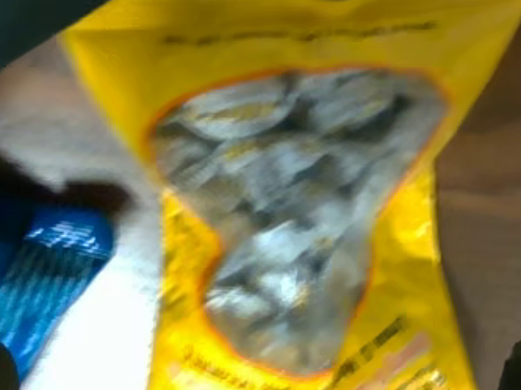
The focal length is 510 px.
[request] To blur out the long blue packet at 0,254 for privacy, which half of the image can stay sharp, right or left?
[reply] Right.
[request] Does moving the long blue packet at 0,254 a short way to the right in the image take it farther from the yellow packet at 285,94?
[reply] No.
